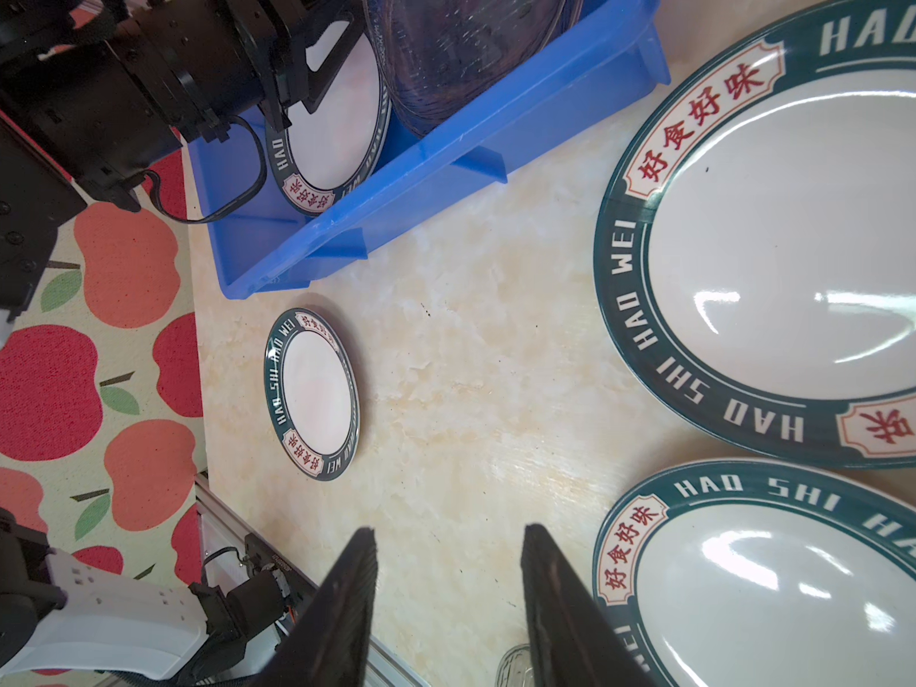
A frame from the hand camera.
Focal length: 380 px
- How far does the arm still need to advance before the fingertips are even with the lettered plate at pixel (x=310, y=387)?
- Roughly 0.305 metres
- Determine the left-right offset of the lettered plate at pixel (x=310, y=387) from the fingertips.
- Left 0.154 metres
